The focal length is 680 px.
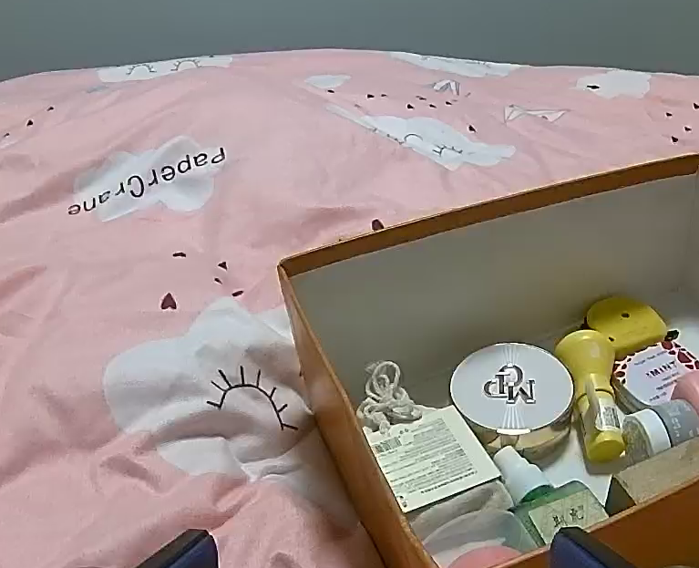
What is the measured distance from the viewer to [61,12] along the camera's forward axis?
1914 mm

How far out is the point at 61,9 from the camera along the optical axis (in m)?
1.907

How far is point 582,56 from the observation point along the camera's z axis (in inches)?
88.99

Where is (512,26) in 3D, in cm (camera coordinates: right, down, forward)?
(54.2, -89.5, 218.0)

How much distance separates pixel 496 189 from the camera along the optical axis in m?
0.731

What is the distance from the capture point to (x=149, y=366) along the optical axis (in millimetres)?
381

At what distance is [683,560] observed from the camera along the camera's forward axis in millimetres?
248

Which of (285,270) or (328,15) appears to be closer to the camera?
(285,270)

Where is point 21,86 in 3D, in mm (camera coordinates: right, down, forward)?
(-627, -397, 1168)

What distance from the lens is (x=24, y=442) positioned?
1.136 ft

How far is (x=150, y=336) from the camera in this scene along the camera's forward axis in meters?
0.399

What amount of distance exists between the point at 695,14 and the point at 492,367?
245.2cm

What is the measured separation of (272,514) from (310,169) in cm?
40.5

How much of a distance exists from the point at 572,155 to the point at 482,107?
0.685 feet

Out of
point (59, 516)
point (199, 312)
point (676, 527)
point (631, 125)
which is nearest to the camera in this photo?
point (676, 527)

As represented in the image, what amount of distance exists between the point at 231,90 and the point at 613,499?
0.631 meters

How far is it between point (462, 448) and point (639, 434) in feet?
0.315

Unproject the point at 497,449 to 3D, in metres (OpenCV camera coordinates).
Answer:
(0.082, 0.091, 0.365)

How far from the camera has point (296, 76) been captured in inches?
45.25

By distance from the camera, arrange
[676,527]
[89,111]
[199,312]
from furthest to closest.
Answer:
[89,111], [199,312], [676,527]

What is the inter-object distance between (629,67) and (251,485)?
7.898 feet

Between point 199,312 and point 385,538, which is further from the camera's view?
point 199,312
